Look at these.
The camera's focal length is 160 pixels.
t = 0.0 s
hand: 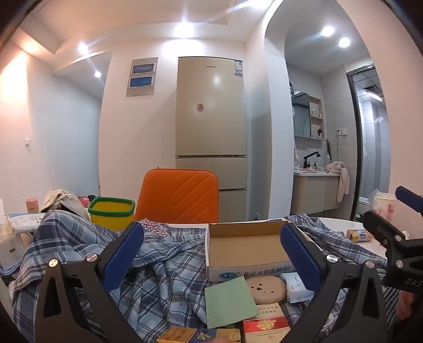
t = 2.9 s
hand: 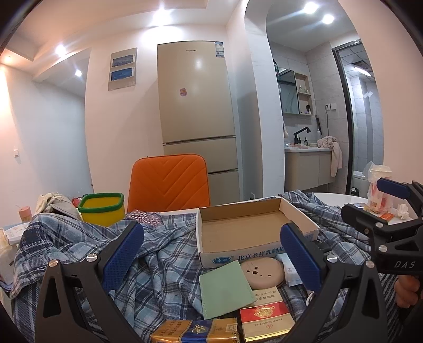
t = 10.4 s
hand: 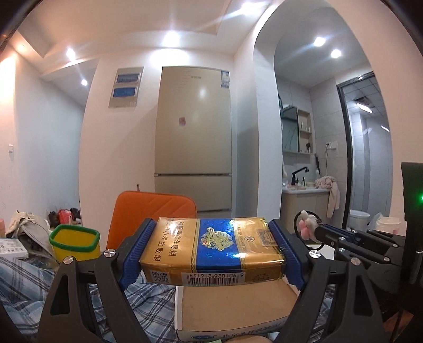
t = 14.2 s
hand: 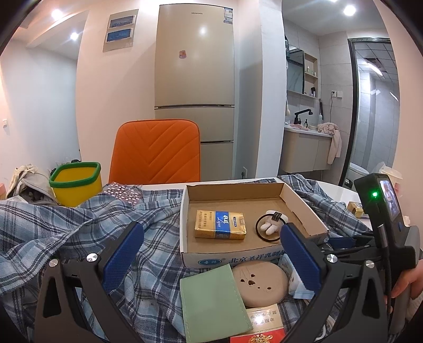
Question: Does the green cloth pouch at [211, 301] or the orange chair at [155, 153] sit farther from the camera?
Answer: The orange chair, it's more distant.

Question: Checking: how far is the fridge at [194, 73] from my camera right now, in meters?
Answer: Roughly 0.87 metres from the viewpoint.

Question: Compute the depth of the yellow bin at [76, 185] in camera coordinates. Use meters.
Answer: Roughly 0.26 metres.

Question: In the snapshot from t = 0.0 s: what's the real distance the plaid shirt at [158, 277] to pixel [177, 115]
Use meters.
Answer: I get 1.05 metres.

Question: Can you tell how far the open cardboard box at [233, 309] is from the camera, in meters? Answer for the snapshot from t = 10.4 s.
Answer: Depth: 0.22 metres.

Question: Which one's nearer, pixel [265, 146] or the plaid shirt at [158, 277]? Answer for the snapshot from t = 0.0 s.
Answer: The plaid shirt at [158, 277] is closer.

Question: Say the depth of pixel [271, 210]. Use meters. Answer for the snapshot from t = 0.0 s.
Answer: Pixel [271, 210] sits about 1.34 metres away.

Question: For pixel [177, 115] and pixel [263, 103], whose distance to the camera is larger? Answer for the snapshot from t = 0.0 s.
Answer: Pixel [263, 103] is further.

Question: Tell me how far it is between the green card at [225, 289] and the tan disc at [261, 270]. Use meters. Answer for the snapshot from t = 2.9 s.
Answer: It comes to 0.07 metres.

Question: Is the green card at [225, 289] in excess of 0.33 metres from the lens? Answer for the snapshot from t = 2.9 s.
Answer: No.

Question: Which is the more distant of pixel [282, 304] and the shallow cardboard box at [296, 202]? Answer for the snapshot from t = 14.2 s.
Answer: That would be the shallow cardboard box at [296, 202].

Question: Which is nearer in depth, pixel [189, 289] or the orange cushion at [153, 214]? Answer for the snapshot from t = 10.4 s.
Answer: That would be pixel [189, 289].

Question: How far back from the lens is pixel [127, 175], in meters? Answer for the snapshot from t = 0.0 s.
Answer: About 1.56 metres from the camera.

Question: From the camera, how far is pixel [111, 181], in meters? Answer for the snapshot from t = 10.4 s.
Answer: Roughly 1.38 metres from the viewpoint.

